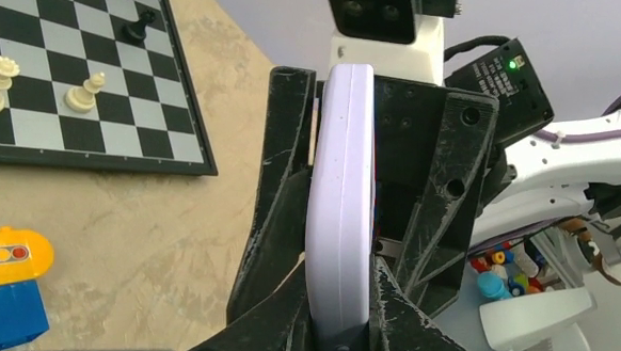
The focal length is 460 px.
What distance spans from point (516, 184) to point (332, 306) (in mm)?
315

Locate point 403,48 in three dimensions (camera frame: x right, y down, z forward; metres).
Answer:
(0.045, -0.061, 0.218)

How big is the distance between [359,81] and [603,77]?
2.349 feet

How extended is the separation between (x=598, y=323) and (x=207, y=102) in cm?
266.9

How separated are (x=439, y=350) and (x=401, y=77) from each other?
6.68 inches

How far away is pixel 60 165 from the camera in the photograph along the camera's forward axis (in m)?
0.42

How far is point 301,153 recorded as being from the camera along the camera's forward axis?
224 mm

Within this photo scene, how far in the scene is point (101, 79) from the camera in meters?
0.44

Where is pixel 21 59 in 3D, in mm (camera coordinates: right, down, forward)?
(-250, -102, 438)

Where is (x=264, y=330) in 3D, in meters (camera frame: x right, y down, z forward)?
(-0.008, 0.029, 0.086)

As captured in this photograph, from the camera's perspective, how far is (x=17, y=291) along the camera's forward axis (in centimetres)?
33.9

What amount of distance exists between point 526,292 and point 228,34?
79.0 centimetres

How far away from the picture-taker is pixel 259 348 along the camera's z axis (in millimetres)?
78

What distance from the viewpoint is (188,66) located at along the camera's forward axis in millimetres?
623

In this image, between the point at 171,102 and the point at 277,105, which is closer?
the point at 277,105

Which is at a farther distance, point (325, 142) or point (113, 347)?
point (113, 347)

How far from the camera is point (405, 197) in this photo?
0.755 ft

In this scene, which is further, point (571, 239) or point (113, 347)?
point (571, 239)

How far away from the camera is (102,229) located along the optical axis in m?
0.44

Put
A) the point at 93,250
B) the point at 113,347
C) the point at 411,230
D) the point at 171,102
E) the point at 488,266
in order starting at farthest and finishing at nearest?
the point at 488,266 > the point at 171,102 > the point at 93,250 > the point at 113,347 > the point at 411,230

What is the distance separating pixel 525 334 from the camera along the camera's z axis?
804mm

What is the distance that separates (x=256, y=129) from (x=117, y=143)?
225mm

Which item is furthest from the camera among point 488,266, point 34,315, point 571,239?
point 571,239
